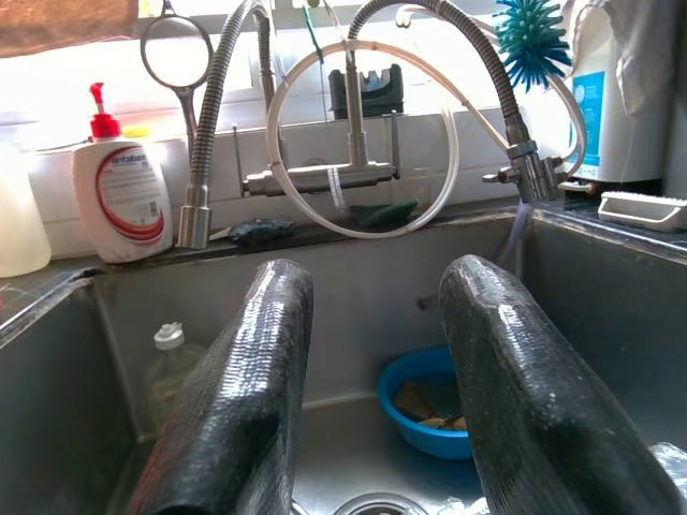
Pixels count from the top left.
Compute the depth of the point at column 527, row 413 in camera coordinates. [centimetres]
5.8 centimetres.
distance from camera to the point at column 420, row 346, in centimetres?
55.4 centimetres.
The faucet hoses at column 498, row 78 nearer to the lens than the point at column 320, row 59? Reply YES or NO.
YES.
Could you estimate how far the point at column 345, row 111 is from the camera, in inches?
20.6 inches.
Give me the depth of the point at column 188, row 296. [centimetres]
48.6 centimetres.
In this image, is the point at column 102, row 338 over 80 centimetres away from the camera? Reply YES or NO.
NO.
